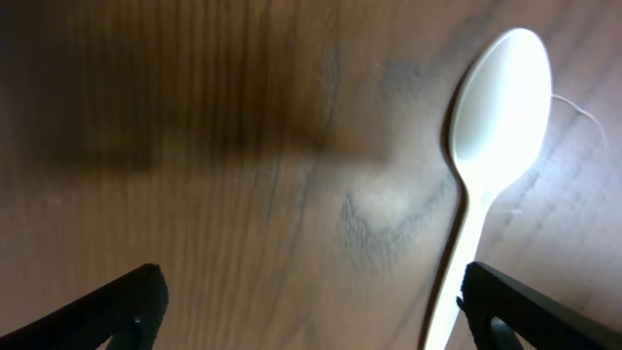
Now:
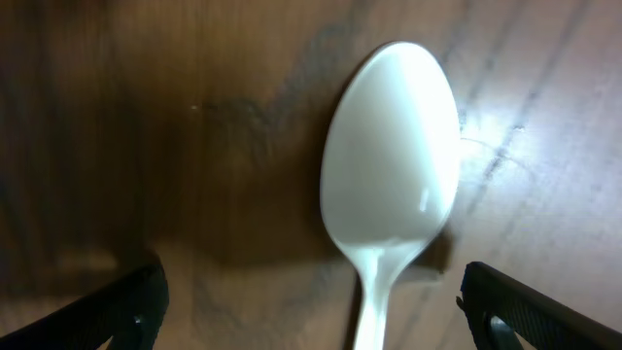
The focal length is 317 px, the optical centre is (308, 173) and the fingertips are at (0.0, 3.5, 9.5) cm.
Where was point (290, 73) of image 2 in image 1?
[442, 45]
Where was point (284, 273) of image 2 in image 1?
[410, 192]
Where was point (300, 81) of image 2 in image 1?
[448, 51]
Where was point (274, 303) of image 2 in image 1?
[398, 216]
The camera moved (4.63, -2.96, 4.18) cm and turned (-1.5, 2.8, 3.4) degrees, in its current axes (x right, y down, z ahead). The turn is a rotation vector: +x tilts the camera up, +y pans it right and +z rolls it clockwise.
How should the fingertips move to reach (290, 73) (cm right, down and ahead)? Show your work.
Match in image 1: (442, 45)
Lens distortion: small
With the camera's turn undone = (442, 45) rotated by (1.5, -2.8, -3.4) degrees = (418, 30)
Shift in x = 418 - 290 = 128 px
Pixels from centre = 418 - 308 = 110 px
Depth = (focal length × move right - pixels from centre × move ahead) / shift = (317 × 4.63 - 110 × 4.18) / 128 = (1467.71 - 459.8) / 128 = 1007.91 / 128 = 7.9 cm
Right of the camera = (x - centre x) × depth / focal length = (290 - 308) × 7.9 / 317 = -0.4 cm
Down from the camera = (y - centre y) × depth / focal length = (73 - 173) × 7.9 / 317 = -2.5 cm
From the fingertips = (right, down, depth) - fingertips = (-0.4, -2.5, 7.9) - (0.0, 3.5, 9.5) = (-0.4, -6.0, -1.6) cm
Between the fingers? no
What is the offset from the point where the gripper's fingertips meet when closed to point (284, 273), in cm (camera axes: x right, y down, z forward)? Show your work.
Match in image 1: (410, 192)
Lens distortion: small
With the camera's turn undone = (410, 192) rotated by (1.5, -2.8, -3.4) degrees = (394, 178)
Shift in x = 394 - 284 = 110 px
Pixels from centre = 394 - 308 = 86 px
Depth = (focal length × move right - pixels from centre × move ahead) / shift = (317 × 4.63 - 86 × 4.18) / 110 = (1467.71 - 359.48) / 110 = 1108.23 / 110 = 10.1 cm
Right of the camera = (x - centre x) × depth / focal length = (284 - 308) × 10.1 / 317 = -0.8 cm
Down from the camera = (y - centre y) × depth / focal length = (273 - 173) × 10.1 / 317 = 3.2 cm
From the fingertips = (right, down, depth) - fingertips = (-0.8, 3.2, 10.1) - (0.0, 3.5, 9.5) = (-0.8, -0.3, 0.6) cm
Between the fingers? maybe
